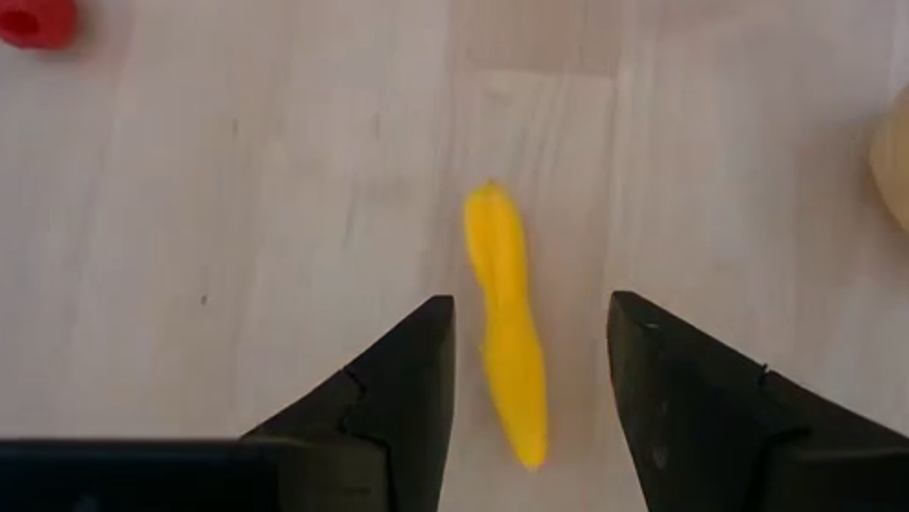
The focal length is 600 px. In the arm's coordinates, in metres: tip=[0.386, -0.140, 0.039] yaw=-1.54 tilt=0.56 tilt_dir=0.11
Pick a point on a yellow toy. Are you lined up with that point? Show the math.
Yellow toy: at (505, 325)
Where the gripper would land: (516, 329)
Gap right in the image ≈ -0.003 m
Gap up in the image ≈ 0.001 m
Image right, in the arm's axes = (cos(yaw), sin(yaw)) = (cos(-1.54), sin(-1.54)) = (0.031, -1.000)
Image up, in the arm's axes = (-sin(yaw), cos(yaw)) = (1.000, 0.031)
Move = gap right * image right + gap up * image up = -0.003 * (0.031, -1.000) + 0.001 * (1.000, 0.031) = (0.001, 0.003) m
Goal = tip + move = (0.386, -0.140) + (0.001, 0.003) = (0.387, -0.137) m
Length of the move = sqrt(0.001^2 + 0.003^2) = 0.003 m
Lined up (within 0.02 m)? 0.003 < 0.02, so yes
